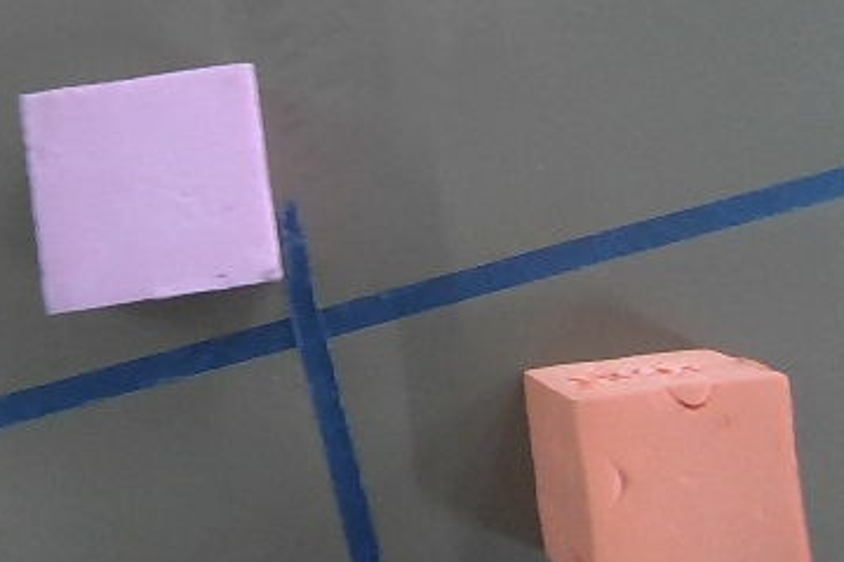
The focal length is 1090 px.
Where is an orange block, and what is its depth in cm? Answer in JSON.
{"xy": [666, 473], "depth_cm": 29.5}
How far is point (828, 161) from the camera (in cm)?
37.2
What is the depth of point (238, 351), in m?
0.352
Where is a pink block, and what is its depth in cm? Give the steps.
Location: (149, 165)
Endpoints: (33, 204), (266, 171)
Span in the image = sqrt((266 - 33)**2 + (204 - 171)**2) = 235 px
True span ~ 6.3 cm
Distance from the camera = focal length * true span / span in the image = 1090 * 6.3 / 235 = 29.2 cm
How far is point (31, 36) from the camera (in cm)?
35.3
